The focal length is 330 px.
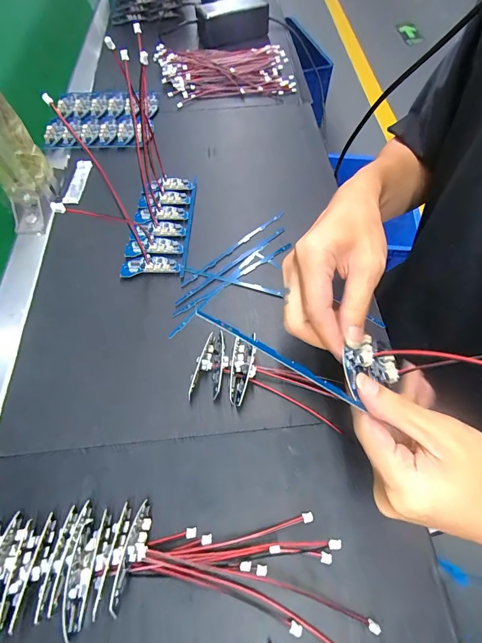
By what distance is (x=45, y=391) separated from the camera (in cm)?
31.7

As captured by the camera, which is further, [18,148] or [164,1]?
[164,1]

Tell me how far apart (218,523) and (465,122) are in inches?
14.63

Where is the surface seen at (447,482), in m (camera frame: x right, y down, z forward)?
(0.113, 0.087, 0.182)

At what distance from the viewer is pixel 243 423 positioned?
0.294 meters

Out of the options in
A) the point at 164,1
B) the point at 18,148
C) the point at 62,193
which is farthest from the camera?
the point at 164,1

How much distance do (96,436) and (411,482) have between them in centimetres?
24.4

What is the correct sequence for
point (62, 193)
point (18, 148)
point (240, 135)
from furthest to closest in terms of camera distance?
point (240, 135)
point (62, 193)
point (18, 148)

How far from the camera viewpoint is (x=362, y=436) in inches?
8.12

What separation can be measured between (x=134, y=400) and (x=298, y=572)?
18.6 centimetres

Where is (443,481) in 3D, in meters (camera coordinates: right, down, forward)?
(0.111, 0.087, 0.182)

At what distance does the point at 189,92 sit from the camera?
0.523 m

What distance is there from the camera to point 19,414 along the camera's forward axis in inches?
12.12

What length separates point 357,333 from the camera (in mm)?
230

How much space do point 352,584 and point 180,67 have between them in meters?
0.692

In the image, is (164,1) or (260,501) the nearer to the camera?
(260,501)

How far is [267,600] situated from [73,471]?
0.175m

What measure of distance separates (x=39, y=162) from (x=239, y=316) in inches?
11.75

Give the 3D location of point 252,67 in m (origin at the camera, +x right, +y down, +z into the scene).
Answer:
(0.019, -0.426, 0.530)

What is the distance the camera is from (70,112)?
49.9cm

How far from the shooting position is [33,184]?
386mm

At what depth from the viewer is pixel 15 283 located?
0.385 meters

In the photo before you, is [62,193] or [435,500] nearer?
[435,500]
